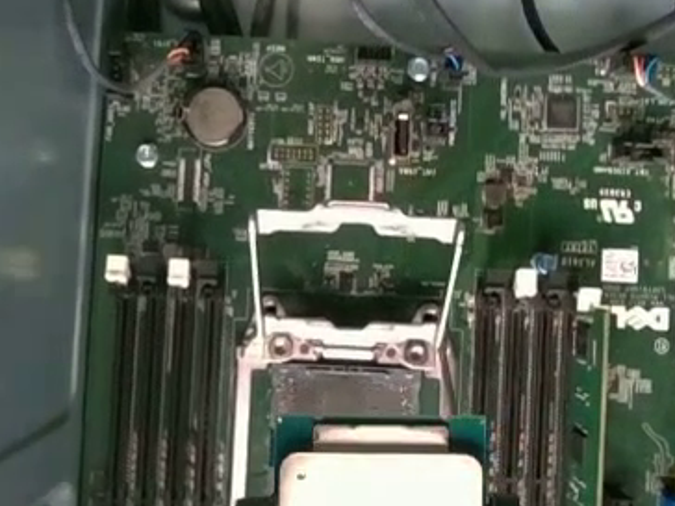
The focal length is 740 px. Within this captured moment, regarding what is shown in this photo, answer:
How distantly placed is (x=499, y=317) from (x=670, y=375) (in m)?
0.07

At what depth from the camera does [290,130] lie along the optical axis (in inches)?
10.25

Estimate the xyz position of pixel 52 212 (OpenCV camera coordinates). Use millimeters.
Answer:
(-87, -13, 225)

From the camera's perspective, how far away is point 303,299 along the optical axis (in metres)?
0.26

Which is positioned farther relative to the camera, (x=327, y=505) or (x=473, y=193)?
(x=473, y=193)

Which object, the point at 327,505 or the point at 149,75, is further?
the point at 149,75

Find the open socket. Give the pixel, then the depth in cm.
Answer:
(356, 328), 25.4 cm

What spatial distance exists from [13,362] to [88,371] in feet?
0.18

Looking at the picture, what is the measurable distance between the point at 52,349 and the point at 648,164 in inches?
8.30

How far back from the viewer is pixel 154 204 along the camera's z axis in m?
0.26

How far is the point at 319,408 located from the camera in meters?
0.26

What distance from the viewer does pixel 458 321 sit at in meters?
0.26

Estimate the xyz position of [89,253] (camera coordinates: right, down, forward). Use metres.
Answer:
(-0.086, 0.000, 0.257)

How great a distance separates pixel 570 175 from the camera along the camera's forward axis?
10.24 inches

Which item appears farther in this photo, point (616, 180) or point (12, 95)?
point (616, 180)

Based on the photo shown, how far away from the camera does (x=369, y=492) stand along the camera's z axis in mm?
152

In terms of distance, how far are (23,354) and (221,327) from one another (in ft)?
0.23

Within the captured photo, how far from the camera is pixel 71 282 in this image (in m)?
0.24
